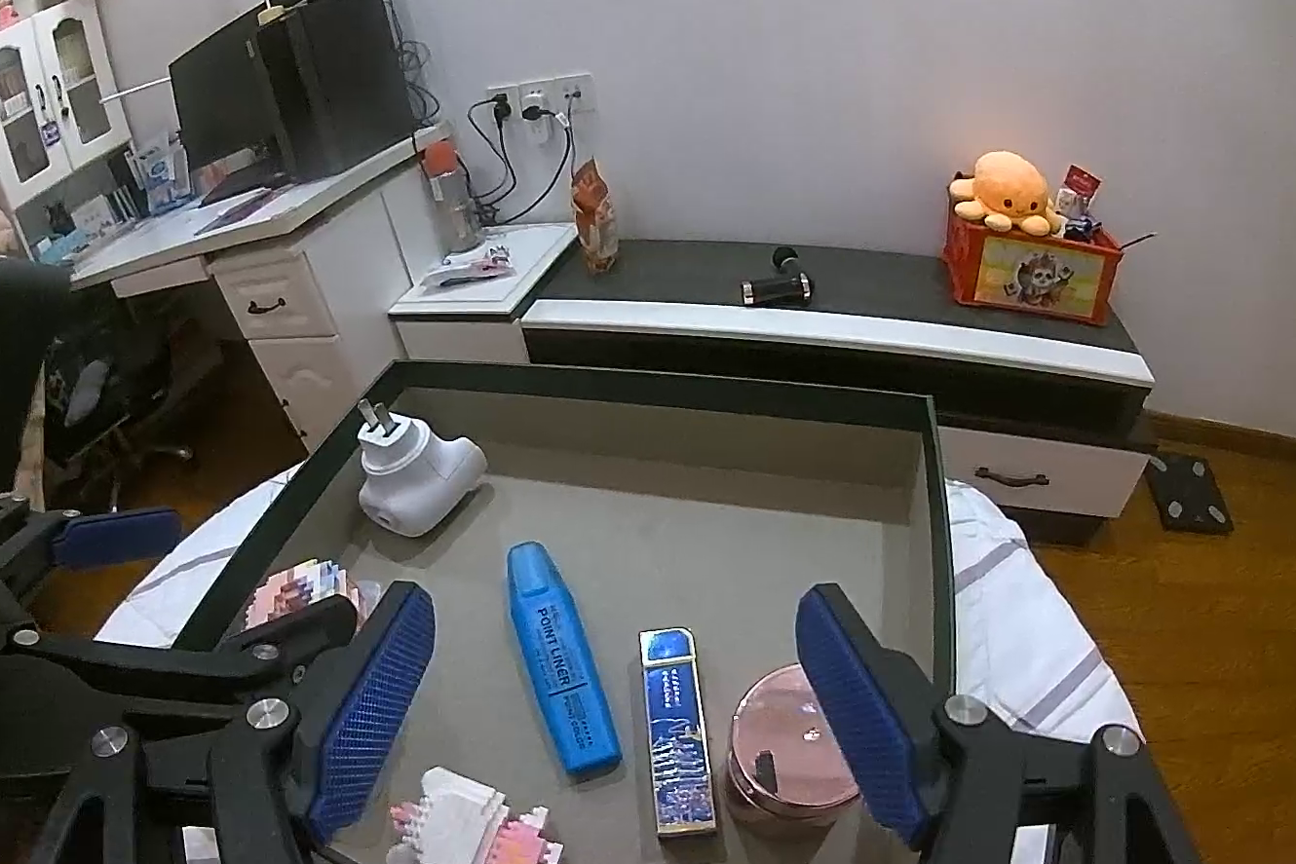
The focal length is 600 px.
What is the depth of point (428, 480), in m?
0.275
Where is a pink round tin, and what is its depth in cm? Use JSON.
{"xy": [784, 761], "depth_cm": 13.7}
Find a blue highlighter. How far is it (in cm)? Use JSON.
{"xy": [560, 673], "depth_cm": 20.8}
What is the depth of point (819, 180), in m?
1.077
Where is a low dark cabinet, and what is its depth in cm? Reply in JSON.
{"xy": [819, 327], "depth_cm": 92.4}
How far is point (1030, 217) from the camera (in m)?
0.783
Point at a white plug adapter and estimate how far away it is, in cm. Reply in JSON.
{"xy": [414, 478], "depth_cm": 27.1}
